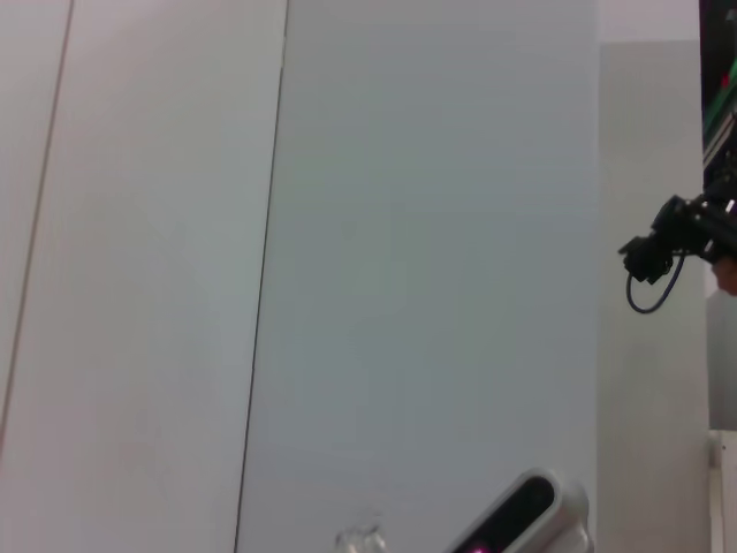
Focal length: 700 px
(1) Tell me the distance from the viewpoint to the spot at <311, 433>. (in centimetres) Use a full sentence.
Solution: The spot at <311, 433> lies at roughly 81.5 centimetres from the camera.
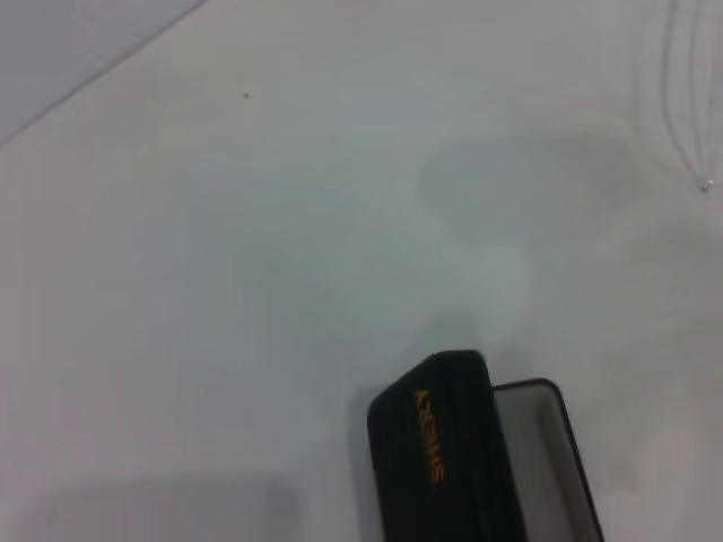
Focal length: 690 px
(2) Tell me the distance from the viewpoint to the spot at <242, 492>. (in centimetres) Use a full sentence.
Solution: The spot at <242, 492> lies at roughly 28.6 centimetres from the camera.
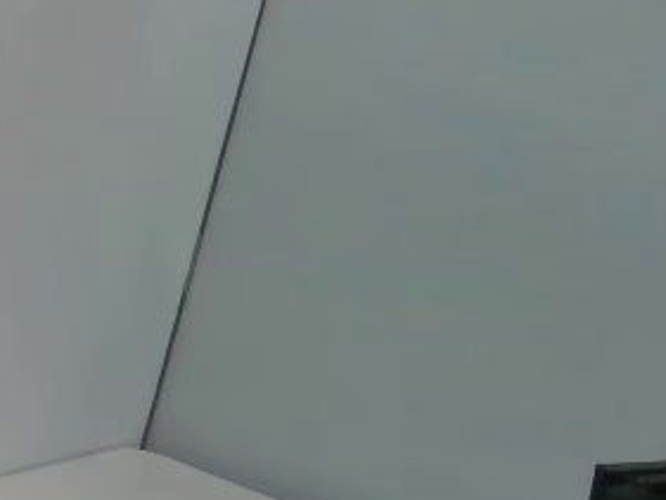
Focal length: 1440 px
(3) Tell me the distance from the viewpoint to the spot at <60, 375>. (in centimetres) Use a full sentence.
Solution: The spot at <60, 375> lies at roughly 84.6 centimetres from the camera.
